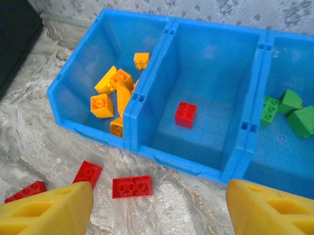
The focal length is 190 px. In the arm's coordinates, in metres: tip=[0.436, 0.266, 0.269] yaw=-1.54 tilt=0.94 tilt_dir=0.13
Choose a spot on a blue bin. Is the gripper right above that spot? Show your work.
Blue bin: pixel (167, 36)
Going straight down, the gripper lands at: (180, 211)
Offset right in the image ≈ -0.001 m
Offset up in the image ≈ 0.260 m
Image right, in the arm's axes = (cos(yaw), sin(yaw)) = (cos(-1.54), sin(-1.54)) = (0.031, -1.000)
Image up, in the arm's axes = (-sin(yaw), cos(yaw)) = (1.000, 0.031)
Move = offset right × image right + offset up × image up = -0.001 × (0.031, -1.000) + 0.260 × (1.000, 0.031) = (0.260, 0.009) m
Goal = tip + move = (0.436, 0.266) + (0.260, 0.009) = (0.696, 0.275) m
Length of the move = √(0.260² + 0.009²) = 0.260 m
Lined up (within 0.02 m)? 0.260 ≥ 0.02, so no
